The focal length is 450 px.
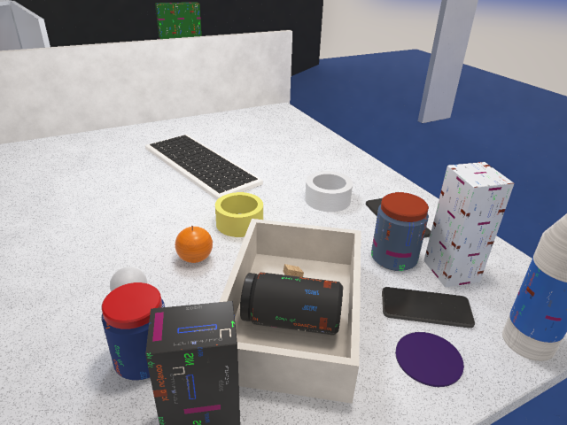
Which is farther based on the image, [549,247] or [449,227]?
[449,227]

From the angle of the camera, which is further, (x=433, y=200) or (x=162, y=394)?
(x=433, y=200)

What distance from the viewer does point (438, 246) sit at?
0.804 m

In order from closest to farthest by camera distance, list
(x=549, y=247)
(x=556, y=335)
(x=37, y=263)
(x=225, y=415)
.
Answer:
(x=225, y=415)
(x=549, y=247)
(x=556, y=335)
(x=37, y=263)

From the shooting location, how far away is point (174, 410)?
491 millimetres

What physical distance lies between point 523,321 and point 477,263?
0.489ft

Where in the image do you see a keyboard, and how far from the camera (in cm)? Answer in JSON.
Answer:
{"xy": [204, 166], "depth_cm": 113.3}

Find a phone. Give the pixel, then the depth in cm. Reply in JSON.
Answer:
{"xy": [427, 307], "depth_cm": 74.2}

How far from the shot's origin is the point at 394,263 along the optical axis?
2.681 ft

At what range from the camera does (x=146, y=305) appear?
58.0 cm

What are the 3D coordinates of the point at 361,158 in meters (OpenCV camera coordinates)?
(0.215, -0.147, 1.236)

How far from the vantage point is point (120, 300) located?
0.586m

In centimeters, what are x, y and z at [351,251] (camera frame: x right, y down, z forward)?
(12.4, 7.0, 82.2)

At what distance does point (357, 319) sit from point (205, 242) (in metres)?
0.319

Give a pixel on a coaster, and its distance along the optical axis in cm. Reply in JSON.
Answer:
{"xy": [429, 359], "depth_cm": 65.6}

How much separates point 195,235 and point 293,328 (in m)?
0.254

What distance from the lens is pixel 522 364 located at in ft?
2.164

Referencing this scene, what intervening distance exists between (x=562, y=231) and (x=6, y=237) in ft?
3.125

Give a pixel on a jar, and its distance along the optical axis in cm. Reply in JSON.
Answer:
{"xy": [129, 327], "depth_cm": 56.1}

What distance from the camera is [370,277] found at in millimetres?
814

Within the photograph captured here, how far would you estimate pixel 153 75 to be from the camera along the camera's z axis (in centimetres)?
135.2
